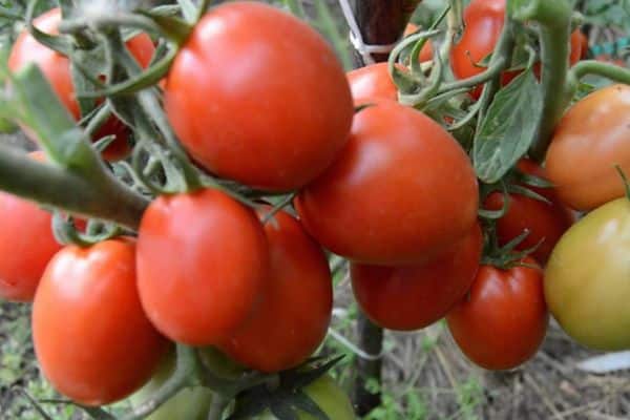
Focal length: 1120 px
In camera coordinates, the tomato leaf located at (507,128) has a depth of 16.0 inches.
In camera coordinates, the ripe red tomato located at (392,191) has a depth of 14.0 inches.
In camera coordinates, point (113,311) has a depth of 14.0 inches.
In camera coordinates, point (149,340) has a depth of 14.5 inches.
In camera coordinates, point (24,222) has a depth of 15.4 inches.
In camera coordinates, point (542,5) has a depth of 14.7 inches.
